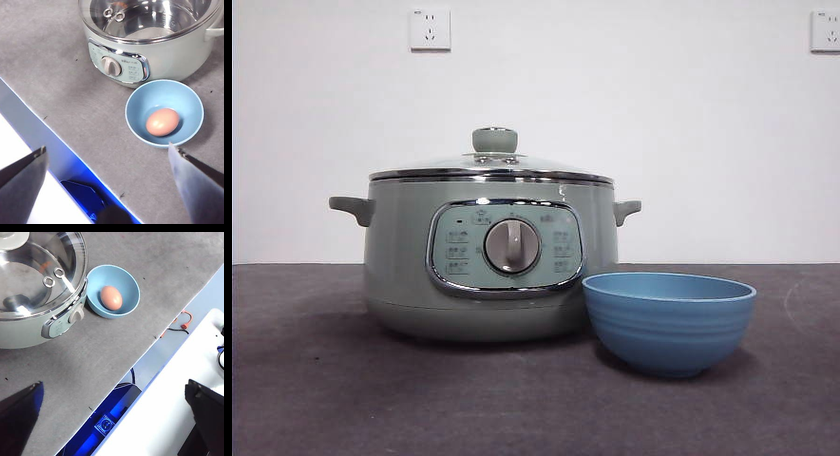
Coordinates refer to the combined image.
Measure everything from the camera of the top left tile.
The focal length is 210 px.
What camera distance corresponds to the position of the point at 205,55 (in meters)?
0.37

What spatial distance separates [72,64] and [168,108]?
243 mm

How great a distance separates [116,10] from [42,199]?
38.3cm

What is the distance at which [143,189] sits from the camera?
0.33 m

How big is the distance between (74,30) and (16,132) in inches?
11.53

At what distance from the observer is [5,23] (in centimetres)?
60.5

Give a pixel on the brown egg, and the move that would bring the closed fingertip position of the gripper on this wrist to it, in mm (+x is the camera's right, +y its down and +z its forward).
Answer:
[163,122], offset (83, -9, 205)

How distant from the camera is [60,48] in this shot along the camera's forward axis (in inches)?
20.39

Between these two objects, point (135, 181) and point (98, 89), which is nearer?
point (135, 181)

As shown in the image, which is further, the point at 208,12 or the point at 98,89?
the point at 98,89

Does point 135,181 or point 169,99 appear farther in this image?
point 169,99

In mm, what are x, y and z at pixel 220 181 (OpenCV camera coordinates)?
(47, 30, 91)

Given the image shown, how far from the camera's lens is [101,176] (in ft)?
1.16

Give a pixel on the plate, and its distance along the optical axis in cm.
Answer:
[143,100], 37.3 cm

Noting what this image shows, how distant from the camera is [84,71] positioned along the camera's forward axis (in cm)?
47.0

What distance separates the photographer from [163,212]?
31.3 cm

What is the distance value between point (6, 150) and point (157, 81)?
1.038 ft

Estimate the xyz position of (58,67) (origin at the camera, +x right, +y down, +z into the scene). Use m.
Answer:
(-0.124, -0.103, 0.488)

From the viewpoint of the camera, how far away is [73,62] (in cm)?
48.9
